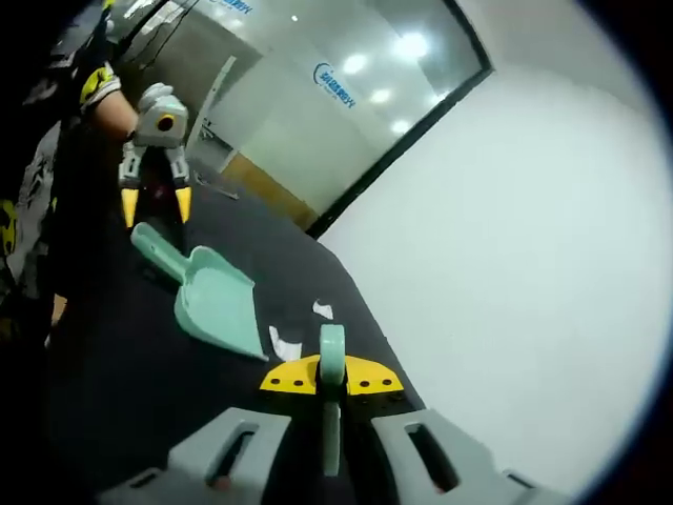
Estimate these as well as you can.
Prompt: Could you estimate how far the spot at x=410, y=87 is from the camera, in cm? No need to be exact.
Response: roughly 83 centimetres

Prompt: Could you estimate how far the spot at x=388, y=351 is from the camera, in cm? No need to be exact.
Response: roughly 56 centimetres

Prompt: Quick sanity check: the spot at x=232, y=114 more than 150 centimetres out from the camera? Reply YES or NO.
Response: NO

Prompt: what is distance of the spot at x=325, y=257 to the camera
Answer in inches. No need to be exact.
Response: roughly 32 inches

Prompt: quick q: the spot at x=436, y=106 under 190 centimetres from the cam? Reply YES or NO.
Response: YES

